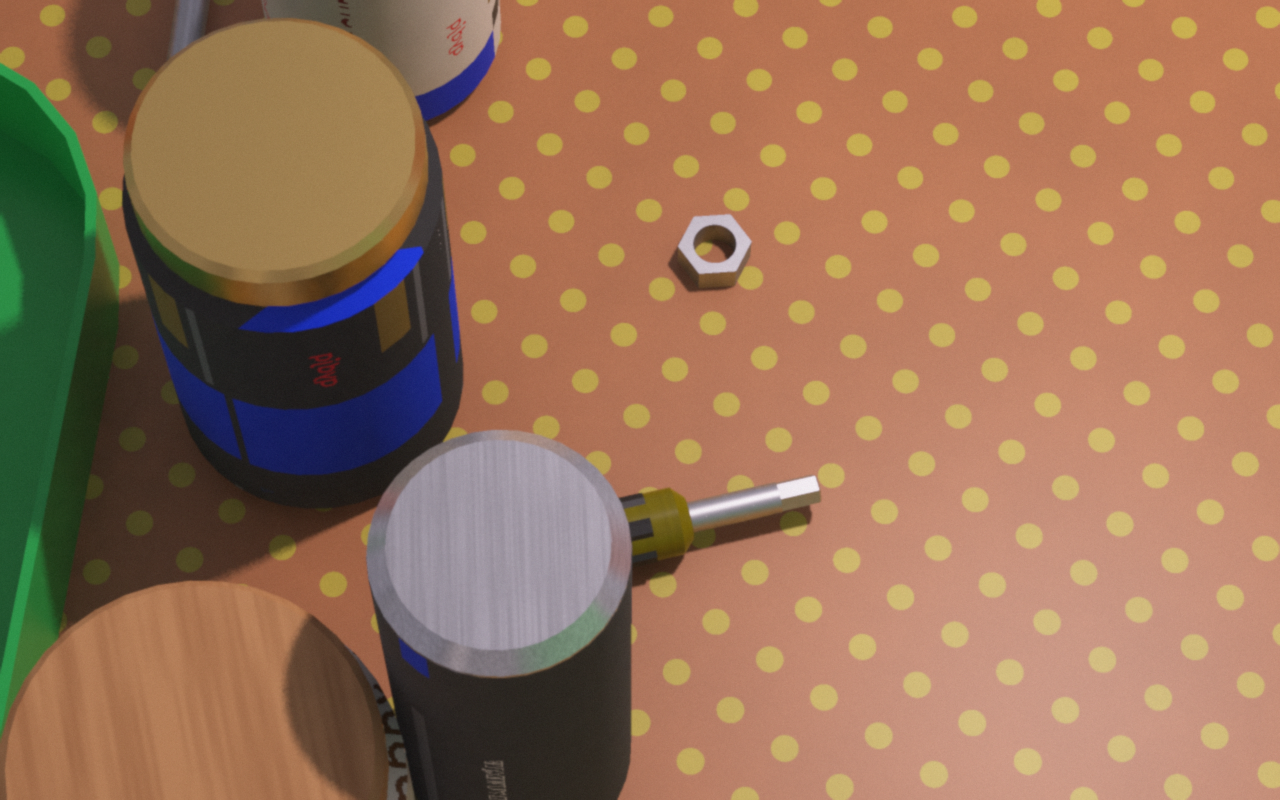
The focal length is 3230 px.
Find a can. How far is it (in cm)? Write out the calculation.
Location: (506, 620)
Endpoints: (375, 615), (631, 615)
Size in pixels = 631 - 375 = 256 px
Physical size ≈ 5.2 cm
Distance from the camera = focal length × physical size / size in pixels = 3230 × 5.2 / 256 = 65.6 cm
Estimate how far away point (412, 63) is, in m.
0.800
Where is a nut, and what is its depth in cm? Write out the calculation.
Location: (718, 232)
Endpoints: (678, 253), (750, 249)
Size in pixels = √((750 - 678)² + (253 - 249)²) = 72 px
Physical size ≈ 1.8 cm
Distance from the camera = focal length × physical size / size in pixels = 3230 × 1.8 / 72 = 80.8 cm
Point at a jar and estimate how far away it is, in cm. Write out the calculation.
Location: (296, 259)
Endpoints: (150, 308), (446, 217)
Size in pixels = √((446 - 150)² + (308 - 217)²) = 310 px
Physical size ≈ 6.9 cm
Distance from the camera = focal length × physical size / size in pixels = 3230 × 6.9 / 310 = 71.9 cm
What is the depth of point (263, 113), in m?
0.692
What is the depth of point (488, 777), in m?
0.694
